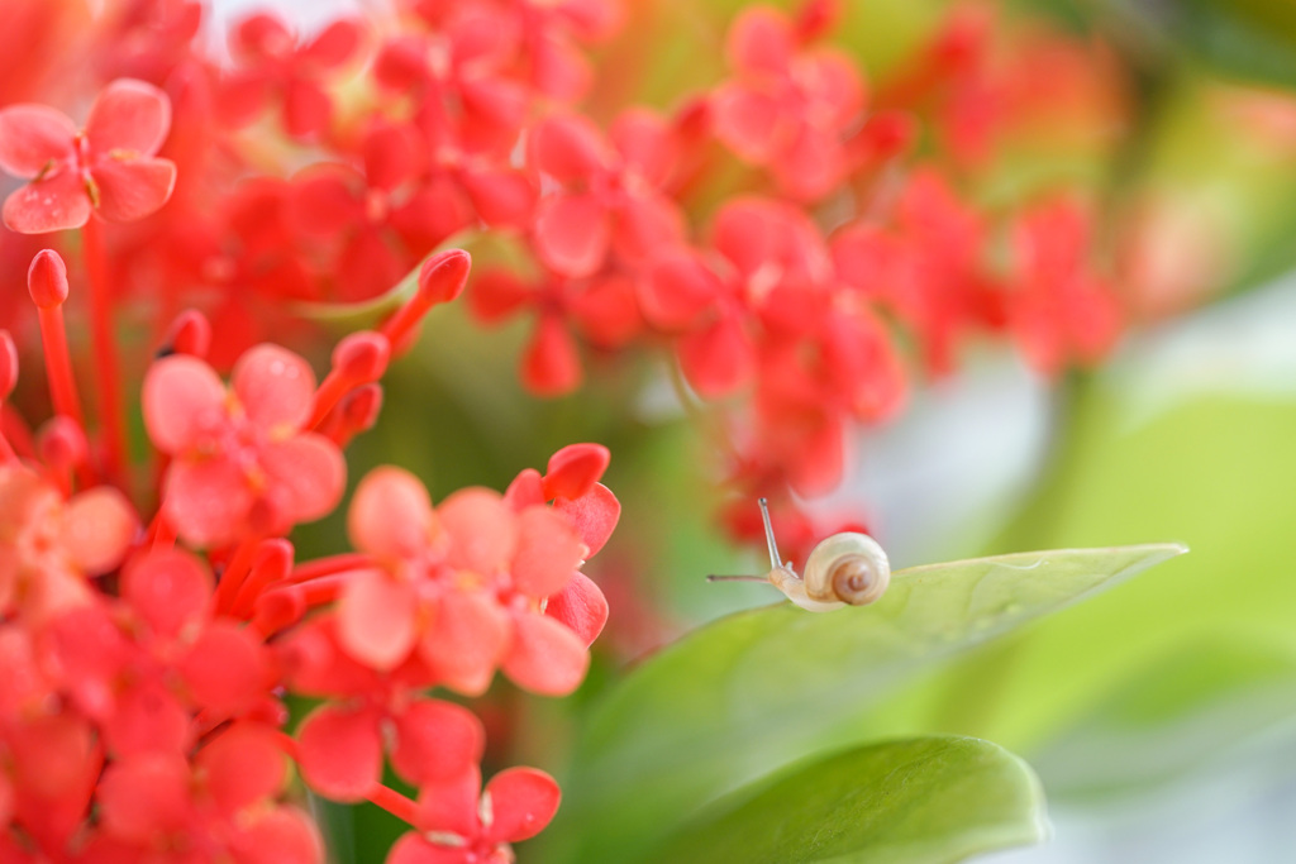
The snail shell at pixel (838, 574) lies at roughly 15.4 centimetres from the camera.
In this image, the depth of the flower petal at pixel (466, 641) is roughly 13.2 centimetres.
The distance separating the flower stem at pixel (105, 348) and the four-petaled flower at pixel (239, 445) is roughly 4.4 centimetres.
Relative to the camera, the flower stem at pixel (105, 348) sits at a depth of 17.3 centimetres.
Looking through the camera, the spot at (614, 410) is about 22.8 centimetres away.
